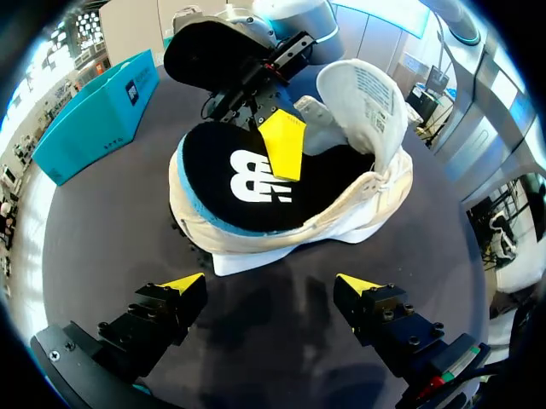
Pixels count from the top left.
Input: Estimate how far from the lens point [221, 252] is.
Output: It's about 0.122 m away.
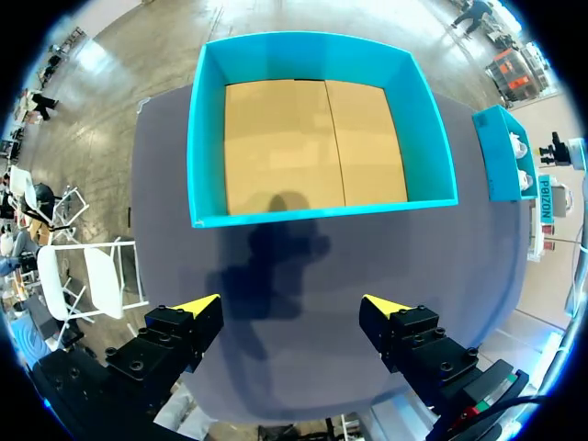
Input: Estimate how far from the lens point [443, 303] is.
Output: It's about 0.382 m away.
